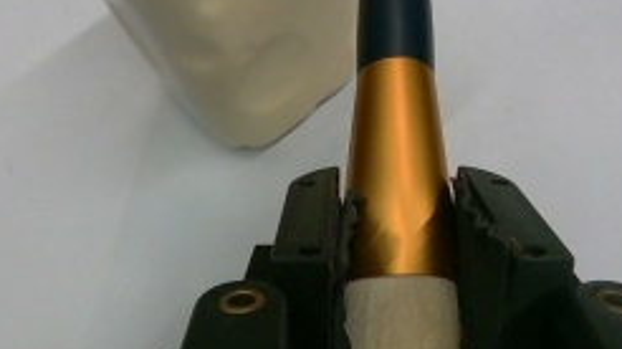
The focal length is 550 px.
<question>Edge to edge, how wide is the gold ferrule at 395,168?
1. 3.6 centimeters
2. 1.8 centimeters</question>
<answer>2.</answer>
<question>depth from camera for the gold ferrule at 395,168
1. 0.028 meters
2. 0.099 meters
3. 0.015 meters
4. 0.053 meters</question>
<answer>2.</answer>
